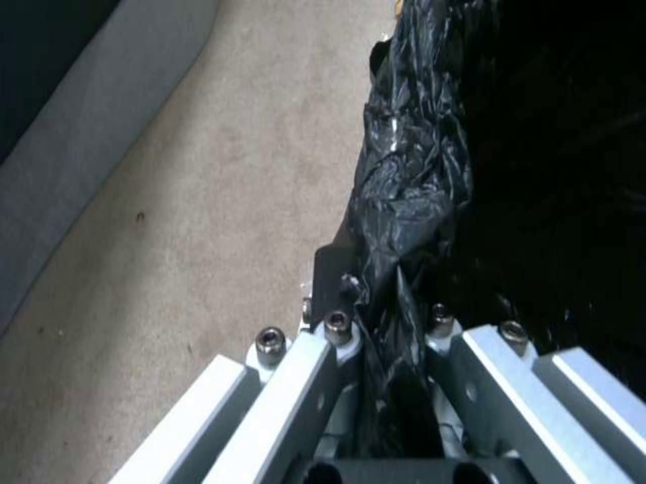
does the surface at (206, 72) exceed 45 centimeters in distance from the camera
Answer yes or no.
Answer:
Yes
